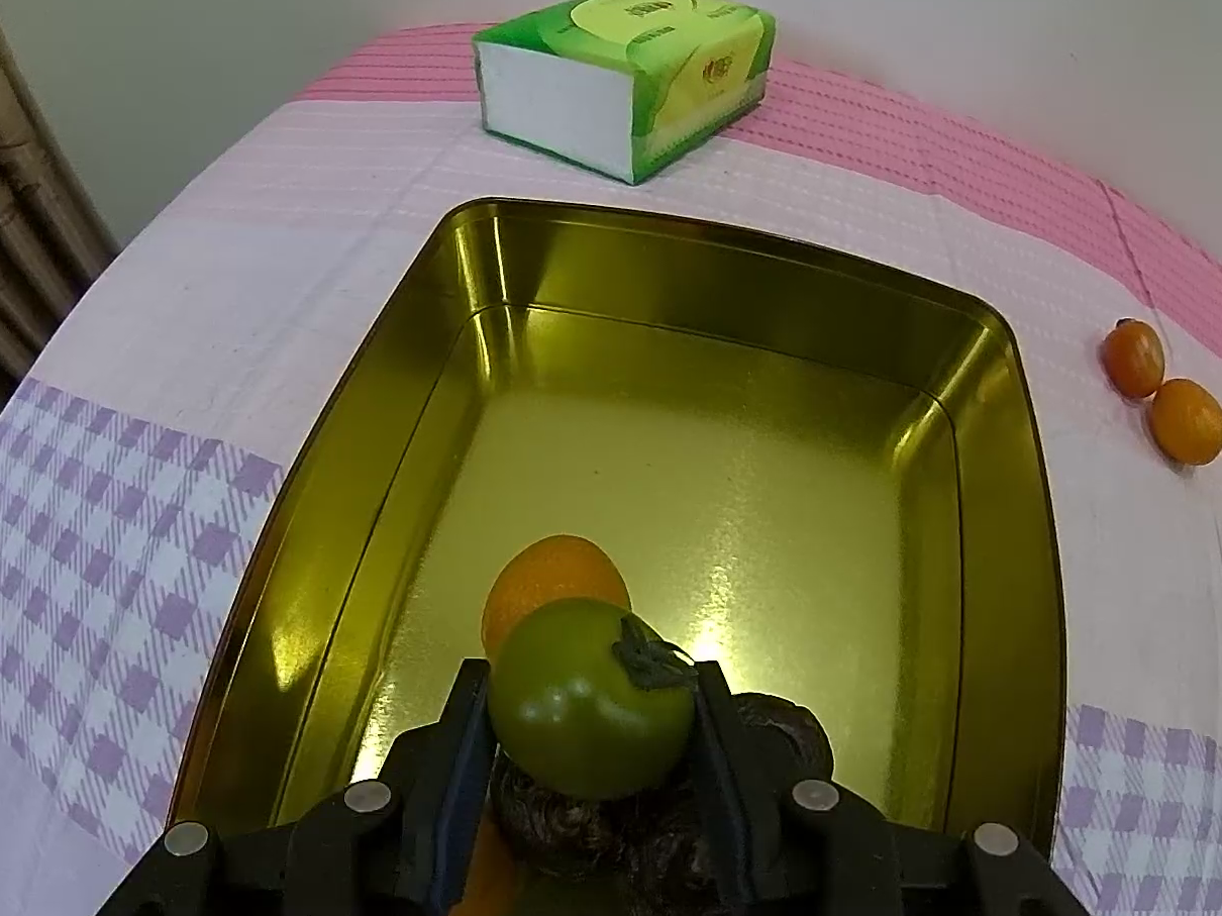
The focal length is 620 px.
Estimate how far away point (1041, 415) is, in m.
0.191
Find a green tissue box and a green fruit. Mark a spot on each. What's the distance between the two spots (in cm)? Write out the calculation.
Green tissue box: pixel (619, 81), depth ≈ 20.5 cm
Green fruit: pixel (591, 700), depth ≈ 9.3 cm
Offset in the image plane ≈ 20.4 cm
Depth offset = 20.5 - 9.3 = 11.2 cm
Total distance = √(offset in the image plane² + depth offset²) = √(20.4² + 11.2²) = 23.3 cm
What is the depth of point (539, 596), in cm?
13.3
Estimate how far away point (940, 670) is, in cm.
15.1
